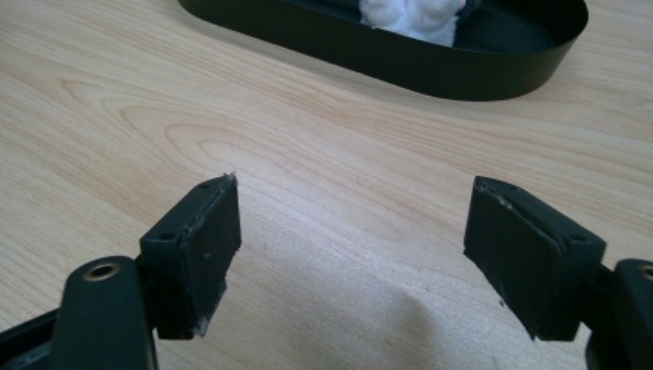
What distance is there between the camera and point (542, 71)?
0.18 m

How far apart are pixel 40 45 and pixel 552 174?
301 mm

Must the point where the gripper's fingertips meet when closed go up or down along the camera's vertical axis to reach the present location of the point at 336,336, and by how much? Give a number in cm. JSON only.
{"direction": "down", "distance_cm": 4.3}

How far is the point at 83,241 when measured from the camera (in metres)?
0.13

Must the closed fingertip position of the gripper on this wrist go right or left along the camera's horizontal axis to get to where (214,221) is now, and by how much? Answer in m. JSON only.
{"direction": "left", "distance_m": 0.036}

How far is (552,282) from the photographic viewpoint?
0.07 meters

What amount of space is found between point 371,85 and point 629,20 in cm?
23.3

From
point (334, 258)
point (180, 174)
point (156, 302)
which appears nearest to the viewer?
point (156, 302)

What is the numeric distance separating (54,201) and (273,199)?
0.09 m

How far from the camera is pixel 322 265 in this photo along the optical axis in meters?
0.12

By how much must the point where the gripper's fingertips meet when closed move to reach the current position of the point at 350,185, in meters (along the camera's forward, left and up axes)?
(0.037, -0.002, 0.006)

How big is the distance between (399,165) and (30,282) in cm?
15.1

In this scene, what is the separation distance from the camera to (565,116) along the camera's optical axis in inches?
7.30

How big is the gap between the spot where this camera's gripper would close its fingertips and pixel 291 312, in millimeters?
42

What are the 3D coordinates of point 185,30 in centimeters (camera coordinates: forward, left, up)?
(22.4, 9.5, 10.4)

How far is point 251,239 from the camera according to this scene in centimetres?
13.1

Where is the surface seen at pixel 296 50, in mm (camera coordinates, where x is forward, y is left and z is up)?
(212, 19, 85)

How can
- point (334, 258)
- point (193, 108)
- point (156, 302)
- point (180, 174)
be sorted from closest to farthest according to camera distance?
1. point (156, 302)
2. point (334, 258)
3. point (180, 174)
4. point (193, 108)

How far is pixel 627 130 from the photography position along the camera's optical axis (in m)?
0.18

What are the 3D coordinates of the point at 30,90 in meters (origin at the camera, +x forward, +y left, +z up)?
(0.181, 0.161, 0.051)

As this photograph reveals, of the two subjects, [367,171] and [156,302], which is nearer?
[156,302]

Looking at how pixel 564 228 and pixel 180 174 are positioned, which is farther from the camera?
pixel 180 174

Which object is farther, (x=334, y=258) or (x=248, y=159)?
(x=248, y=159)

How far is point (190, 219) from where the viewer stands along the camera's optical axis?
0.237 feet

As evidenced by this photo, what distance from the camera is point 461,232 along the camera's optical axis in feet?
0.45

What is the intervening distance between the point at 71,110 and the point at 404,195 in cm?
17.4

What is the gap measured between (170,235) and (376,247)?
3.27 inches
